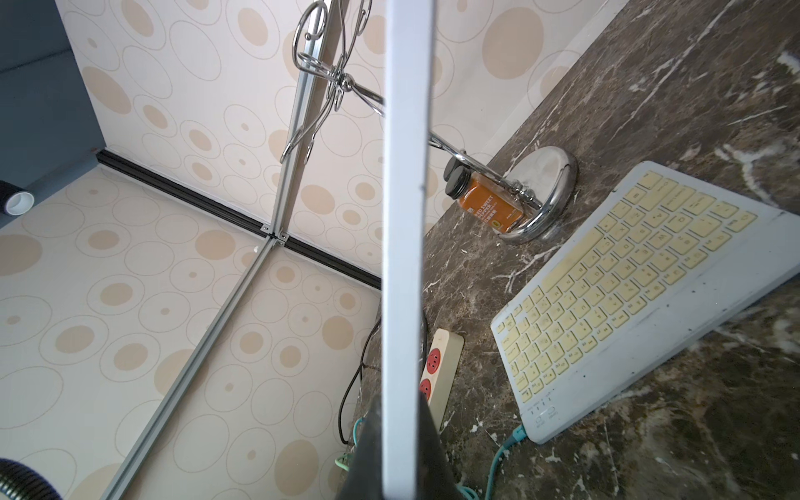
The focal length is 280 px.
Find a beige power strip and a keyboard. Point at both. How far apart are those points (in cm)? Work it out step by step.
Beige power strip: pixel (448, 342), depth ≈ 42.8 cm
Keyboard: pixel (679, 251), depth ≈ 22.0 cm
Gap across the image ≈ 19.7 cm
Depth gap = 42.8 − 22.0 = 20.8 cm
Distance = √(gap across the image² + depth gap²) = √(19.7² + 20.8²) = 28.6 cm
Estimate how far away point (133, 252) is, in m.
0.744
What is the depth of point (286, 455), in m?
0.685
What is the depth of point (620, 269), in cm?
25.7
